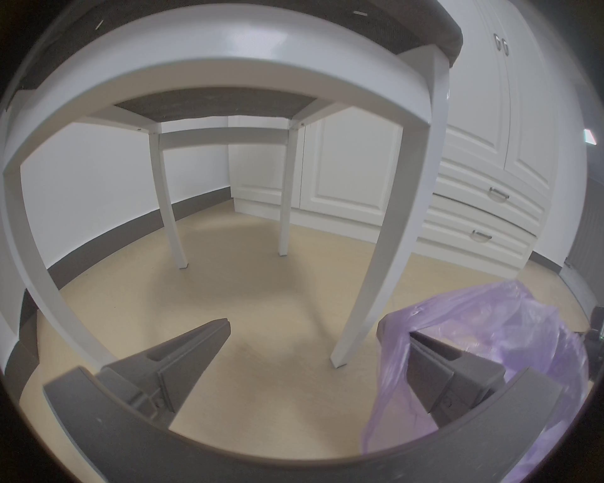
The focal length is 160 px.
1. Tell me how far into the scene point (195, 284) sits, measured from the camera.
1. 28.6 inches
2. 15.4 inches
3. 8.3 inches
2
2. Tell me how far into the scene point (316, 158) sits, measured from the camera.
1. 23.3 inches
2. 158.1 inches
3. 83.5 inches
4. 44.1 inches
1
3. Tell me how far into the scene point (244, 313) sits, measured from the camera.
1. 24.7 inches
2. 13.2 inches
2
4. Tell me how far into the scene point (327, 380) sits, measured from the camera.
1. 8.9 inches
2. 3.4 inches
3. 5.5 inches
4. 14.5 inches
1
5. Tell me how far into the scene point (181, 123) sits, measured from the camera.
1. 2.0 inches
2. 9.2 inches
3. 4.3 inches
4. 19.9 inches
4
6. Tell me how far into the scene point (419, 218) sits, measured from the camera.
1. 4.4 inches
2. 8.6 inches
1
